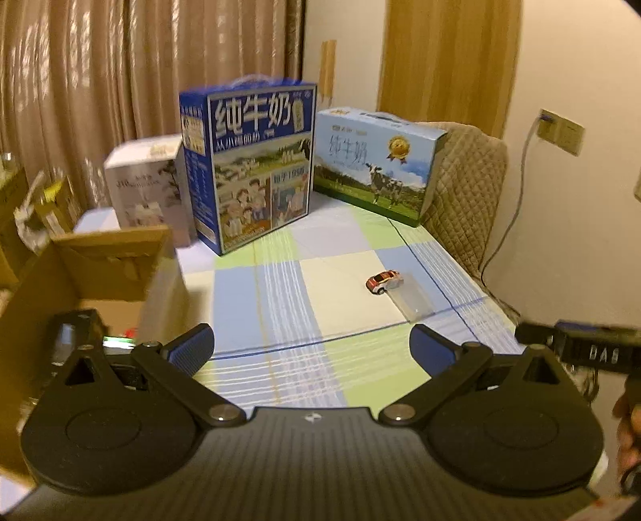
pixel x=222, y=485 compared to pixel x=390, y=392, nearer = Pixel x=222, y=485.
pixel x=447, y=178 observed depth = 79.2 centimetres.
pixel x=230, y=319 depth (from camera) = 41.1 centimetres.
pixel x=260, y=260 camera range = 51.9 centimetres.
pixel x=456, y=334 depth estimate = 40.4 centimetres.
